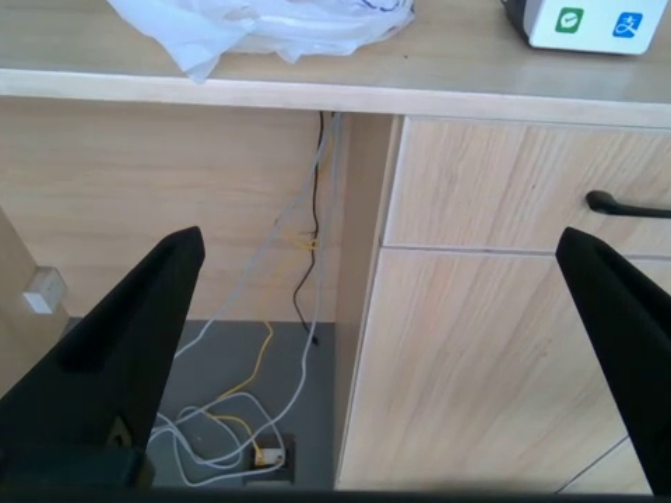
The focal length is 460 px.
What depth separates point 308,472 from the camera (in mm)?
1079

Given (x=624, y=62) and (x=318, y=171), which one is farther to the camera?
(x=318, y=171)

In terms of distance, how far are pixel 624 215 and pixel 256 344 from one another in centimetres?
104.8

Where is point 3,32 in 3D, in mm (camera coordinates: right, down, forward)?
(-247, -164, 367)

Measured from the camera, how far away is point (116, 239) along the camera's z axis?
1.13 metres

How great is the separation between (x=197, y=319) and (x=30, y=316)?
395 mm

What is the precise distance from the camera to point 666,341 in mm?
88

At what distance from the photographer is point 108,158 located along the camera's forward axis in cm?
96.8

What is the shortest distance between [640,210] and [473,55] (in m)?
0.18

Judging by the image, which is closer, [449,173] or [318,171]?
[449,173]

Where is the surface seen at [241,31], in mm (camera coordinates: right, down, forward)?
(-57, -134, 293)

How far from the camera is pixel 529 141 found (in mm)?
352

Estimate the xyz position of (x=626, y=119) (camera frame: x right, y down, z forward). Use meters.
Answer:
(0.210, -0.095, 0.335)

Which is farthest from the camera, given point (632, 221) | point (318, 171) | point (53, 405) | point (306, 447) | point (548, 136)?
point (306, 447)

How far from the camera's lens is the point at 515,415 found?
68.1 cm

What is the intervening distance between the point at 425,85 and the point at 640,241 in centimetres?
25.9

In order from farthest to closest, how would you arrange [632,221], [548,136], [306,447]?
[306,447] > [632,221] > [548,136]

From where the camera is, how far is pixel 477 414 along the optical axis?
0.68 metres

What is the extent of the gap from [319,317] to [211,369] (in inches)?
12.36

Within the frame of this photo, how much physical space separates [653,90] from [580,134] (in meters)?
0.06

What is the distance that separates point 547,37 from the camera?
0.37 m

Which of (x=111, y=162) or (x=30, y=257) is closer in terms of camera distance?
(x=111, y=162)

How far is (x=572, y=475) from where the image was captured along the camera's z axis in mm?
857
